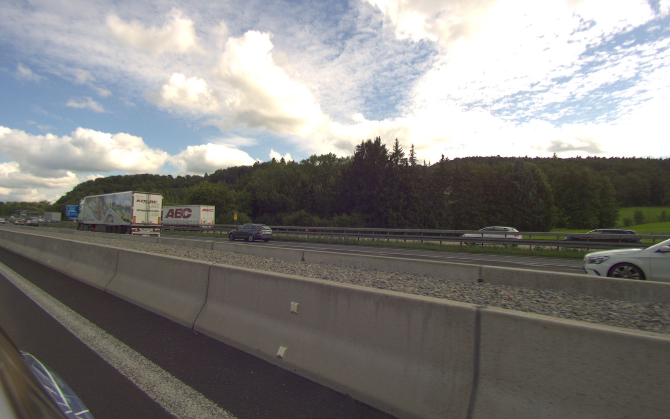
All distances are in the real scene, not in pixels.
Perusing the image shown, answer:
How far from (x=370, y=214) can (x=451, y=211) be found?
16873mm

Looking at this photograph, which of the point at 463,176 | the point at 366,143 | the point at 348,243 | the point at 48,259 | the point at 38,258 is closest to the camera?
the point at 48,259

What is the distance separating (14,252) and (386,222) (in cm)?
5899

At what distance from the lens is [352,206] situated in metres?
78.8

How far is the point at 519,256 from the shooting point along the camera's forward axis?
61.8 feet

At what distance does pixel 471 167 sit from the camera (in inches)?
2927

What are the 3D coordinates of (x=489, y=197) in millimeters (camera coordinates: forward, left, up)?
(71791, -32926, 2125)

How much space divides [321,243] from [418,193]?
4678cm

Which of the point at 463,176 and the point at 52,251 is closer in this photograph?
the point at 52,251

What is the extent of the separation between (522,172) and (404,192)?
89.9 ft

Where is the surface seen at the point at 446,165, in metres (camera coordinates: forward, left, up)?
(73.46, -24.70, 8.84)

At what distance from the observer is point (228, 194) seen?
228 ft

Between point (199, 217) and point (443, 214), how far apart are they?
44.9m

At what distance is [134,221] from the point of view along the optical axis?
28772 mm

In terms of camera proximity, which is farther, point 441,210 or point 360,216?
point 360,216

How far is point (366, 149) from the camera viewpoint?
78080 mm

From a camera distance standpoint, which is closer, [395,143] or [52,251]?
[52,251]

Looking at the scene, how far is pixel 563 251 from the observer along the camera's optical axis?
18979 millimetres

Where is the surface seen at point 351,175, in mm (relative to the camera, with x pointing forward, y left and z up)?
(76526, -4828, 7001)

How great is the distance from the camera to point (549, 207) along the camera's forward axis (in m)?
75.0

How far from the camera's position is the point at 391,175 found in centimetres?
7072

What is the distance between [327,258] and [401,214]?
53.9 meters

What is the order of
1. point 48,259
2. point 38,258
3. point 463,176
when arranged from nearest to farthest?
1. point 48,259
2. point 38,258
3. point 463,176
